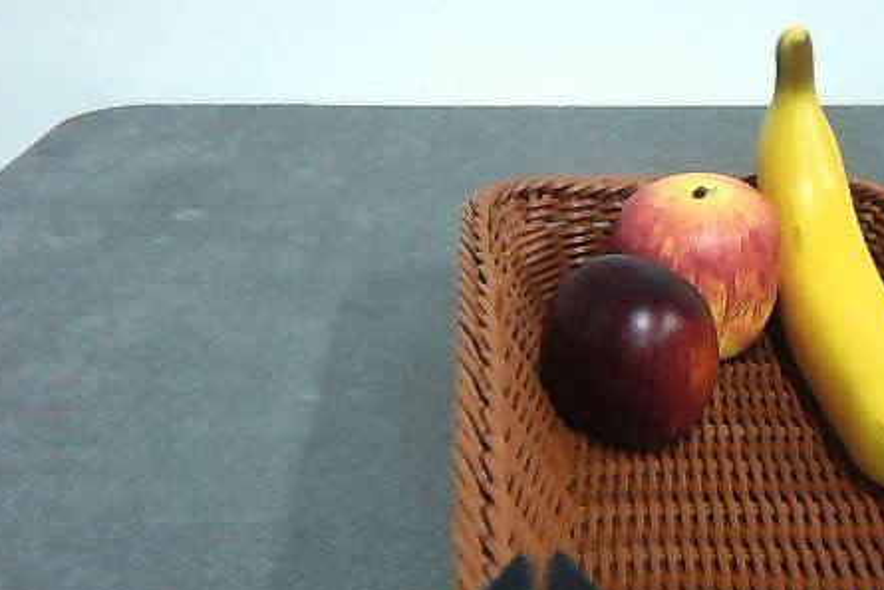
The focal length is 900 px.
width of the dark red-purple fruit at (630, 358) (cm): 6
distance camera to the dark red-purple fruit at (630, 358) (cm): 29
